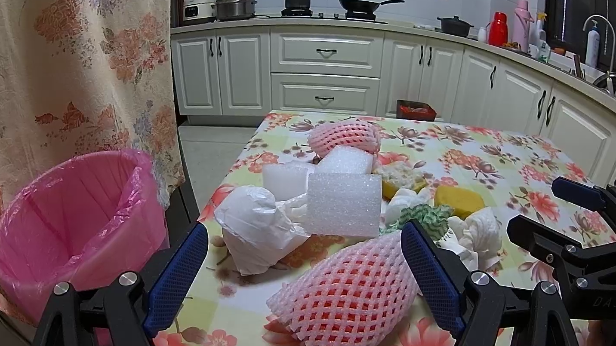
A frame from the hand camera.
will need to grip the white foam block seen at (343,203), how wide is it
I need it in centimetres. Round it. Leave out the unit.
6

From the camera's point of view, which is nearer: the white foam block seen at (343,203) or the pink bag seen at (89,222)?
white foam block

